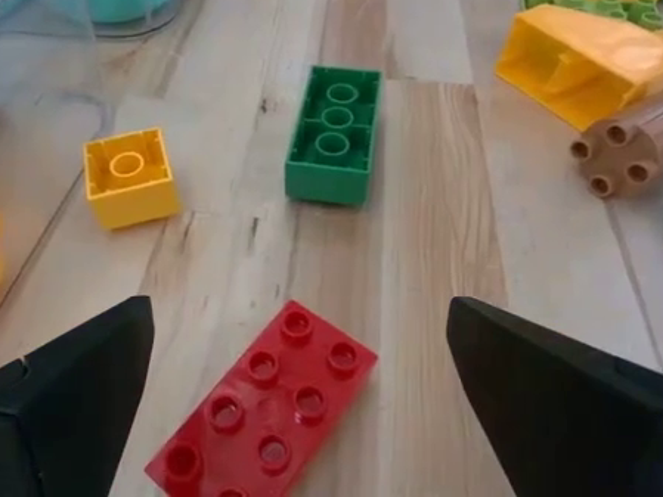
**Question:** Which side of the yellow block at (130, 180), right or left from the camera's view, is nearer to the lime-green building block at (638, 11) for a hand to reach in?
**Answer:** right

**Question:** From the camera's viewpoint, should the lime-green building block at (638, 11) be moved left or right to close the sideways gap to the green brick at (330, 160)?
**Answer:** left

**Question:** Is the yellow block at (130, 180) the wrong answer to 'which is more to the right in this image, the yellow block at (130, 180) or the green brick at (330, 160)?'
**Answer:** yes

